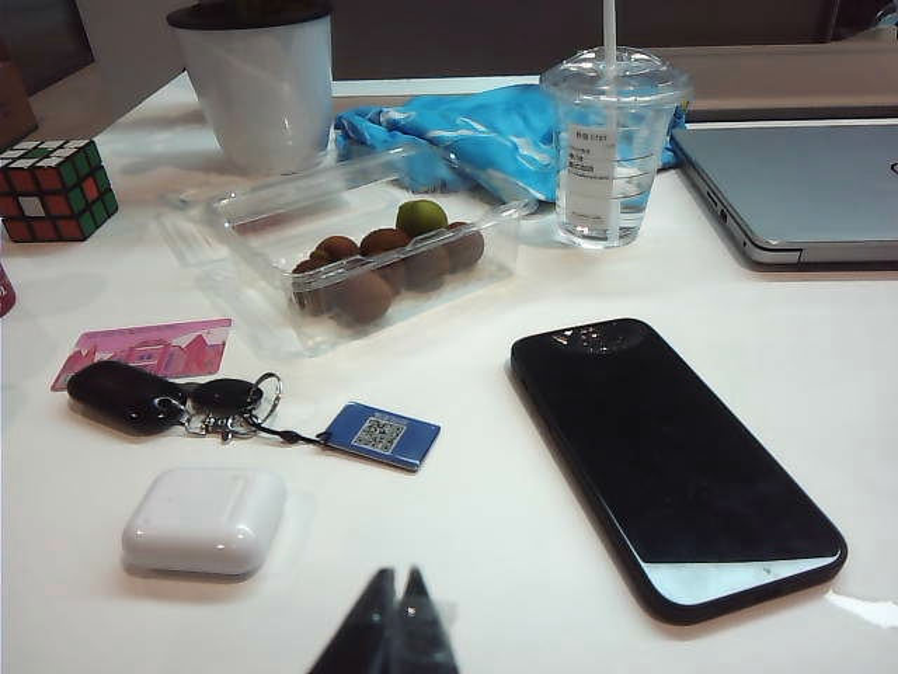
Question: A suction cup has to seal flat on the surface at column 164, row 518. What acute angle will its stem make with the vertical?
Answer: About 2°

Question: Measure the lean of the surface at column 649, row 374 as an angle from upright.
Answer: About 89°

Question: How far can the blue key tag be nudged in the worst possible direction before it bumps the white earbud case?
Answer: About 3.4 centimeters

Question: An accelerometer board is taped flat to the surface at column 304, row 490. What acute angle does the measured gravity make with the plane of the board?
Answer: About 90°

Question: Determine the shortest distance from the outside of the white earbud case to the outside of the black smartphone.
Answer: About 11.6 centimeters

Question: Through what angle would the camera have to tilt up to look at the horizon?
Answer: About 35°

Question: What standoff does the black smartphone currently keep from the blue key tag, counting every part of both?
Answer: About 4.6 centimeters

